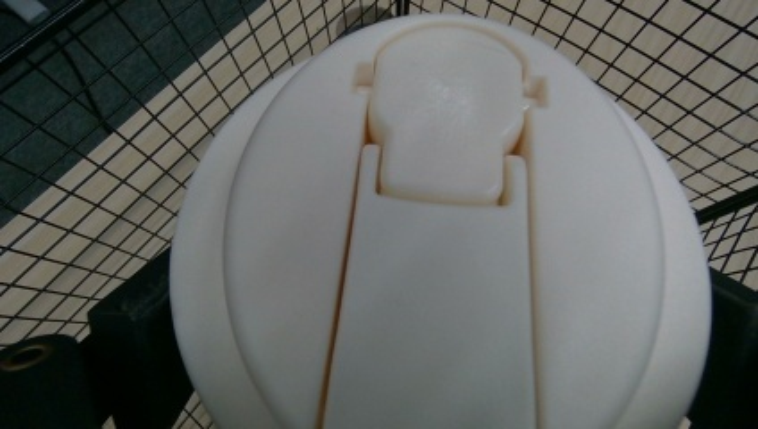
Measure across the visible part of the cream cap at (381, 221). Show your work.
Physical span ≈ 9.1 cm
Edge pixels: (179, 220), (694, 223)
Span in the image = sqrt((694 - 179)^2 + (223 - 220)^2) = 515 px
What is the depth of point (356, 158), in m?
0.07
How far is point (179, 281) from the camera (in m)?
0.07
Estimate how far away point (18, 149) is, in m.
1.04
